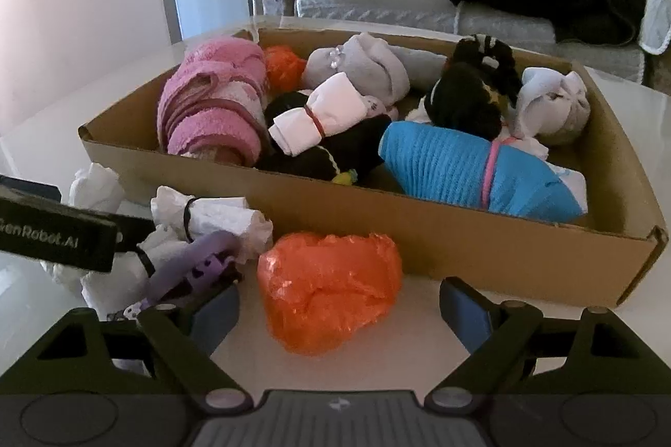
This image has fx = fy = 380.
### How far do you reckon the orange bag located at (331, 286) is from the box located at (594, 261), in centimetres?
10.2 cm

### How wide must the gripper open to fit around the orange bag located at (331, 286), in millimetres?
48 mm

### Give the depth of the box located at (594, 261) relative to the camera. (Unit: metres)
0.124 m

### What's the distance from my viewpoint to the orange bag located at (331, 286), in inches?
4.9 in

